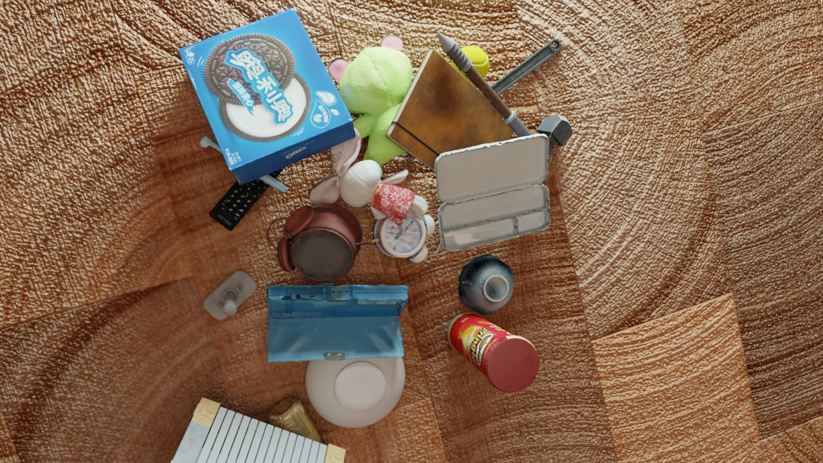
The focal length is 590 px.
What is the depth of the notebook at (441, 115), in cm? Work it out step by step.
Opposite edges: (424, 59), (511, 138)
Physical size across the line of sight ≈ 19.9 cm
Size in the image = √((511 − 424)² + (138 − 59)²) = 118 px
Depth = focal length × physical size / size in the image = 590 × 19.9 / 118 = 99.5 cm
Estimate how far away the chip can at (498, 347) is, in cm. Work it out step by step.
Opposite edges: (458, 314), (531, 383)
Physical size across the line of sight ≈ 16.9 cm
Size in the image = √((531 − 458)² + (383 − 314)²) = 100 px
Depth = focal length × physical size / size in the image = 590 × 16.9 / 100 = 99.7 cm
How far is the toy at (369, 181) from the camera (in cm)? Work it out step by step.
Opposite edges: (331, 147), (420, 219)
Physical size across the line of sight ≈ 18.7 cm
Size in the image = √((420 − 331)² + (219 − 147)²) = 114 px
Depth = focal length × physical size / size in the image = 590 × 18.7 / 114 = 96.8 cm
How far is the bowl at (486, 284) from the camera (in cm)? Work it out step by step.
Opposite edges: (486, 254), (486, 314)
Physical size across the line of sight ≈ 10.9 cm
Size in the image = 314 − 254 = 60 px
Depth = focal length × physical size / size in the image = 590 × 10.9 / 60 = 107.2 cm
